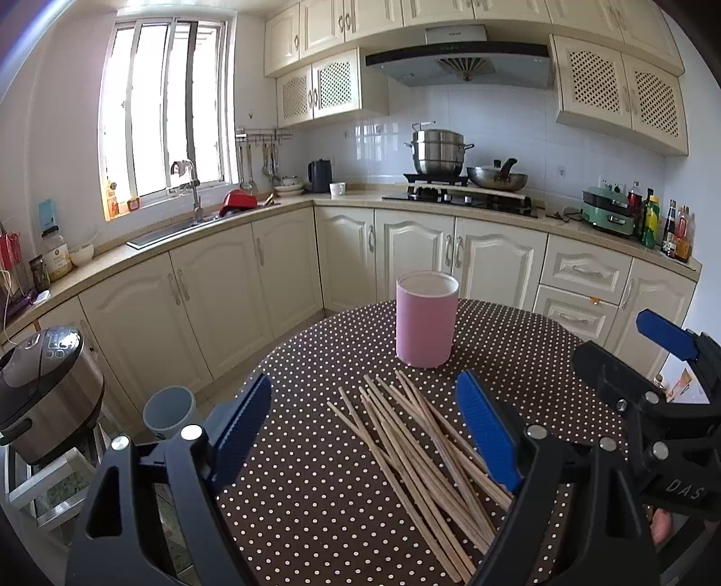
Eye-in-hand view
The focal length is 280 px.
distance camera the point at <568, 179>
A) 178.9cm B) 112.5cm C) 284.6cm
B) 112.5cm
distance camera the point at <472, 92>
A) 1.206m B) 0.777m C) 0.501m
A) 1.206m
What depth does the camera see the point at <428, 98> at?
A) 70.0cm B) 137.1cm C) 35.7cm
B) 137.1cm
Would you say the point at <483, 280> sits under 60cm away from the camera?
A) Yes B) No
B) No
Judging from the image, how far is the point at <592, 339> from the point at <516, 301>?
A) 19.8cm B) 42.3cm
B) 42.3cm
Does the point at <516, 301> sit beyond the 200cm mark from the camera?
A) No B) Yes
A) No
